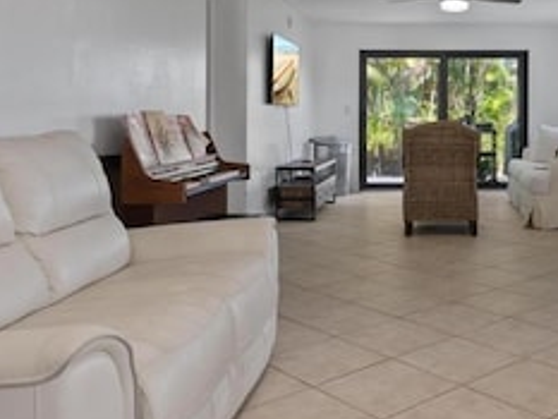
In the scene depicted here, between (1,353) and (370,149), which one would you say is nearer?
(1,353)

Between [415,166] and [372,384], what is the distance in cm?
337

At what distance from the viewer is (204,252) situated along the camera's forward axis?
3004 mm

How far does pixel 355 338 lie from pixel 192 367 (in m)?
1.50

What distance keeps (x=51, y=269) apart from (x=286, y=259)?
2.86 meters

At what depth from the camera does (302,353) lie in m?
3.21

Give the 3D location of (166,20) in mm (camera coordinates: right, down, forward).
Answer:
(-701, -1244, 4429)

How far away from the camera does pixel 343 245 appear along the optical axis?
566 cm

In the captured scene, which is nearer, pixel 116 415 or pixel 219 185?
pixel 116 415

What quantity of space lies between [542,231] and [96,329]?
507cm

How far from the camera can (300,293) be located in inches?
167

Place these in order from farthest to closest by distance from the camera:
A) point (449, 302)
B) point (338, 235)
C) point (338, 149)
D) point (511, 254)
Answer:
point (338, 149)
point (338, 235)
point (511, 254)
point (449, 302)

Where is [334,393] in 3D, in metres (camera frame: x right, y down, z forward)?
(0.24, 0.70, 2.74)

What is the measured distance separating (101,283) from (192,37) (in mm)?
2637

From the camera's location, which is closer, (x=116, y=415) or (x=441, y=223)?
(x=116, y=415)

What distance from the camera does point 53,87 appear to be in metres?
3.27

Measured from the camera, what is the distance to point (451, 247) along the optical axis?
5.37m

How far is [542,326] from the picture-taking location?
10.9ft

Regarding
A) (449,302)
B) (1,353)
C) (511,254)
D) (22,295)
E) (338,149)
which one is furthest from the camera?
(338,149)

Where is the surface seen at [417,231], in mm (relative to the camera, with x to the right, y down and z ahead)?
(1327, 202, 6195)

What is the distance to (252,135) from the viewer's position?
648 centimetres

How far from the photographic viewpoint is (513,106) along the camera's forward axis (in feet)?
29.1

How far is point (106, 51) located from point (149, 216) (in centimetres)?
90
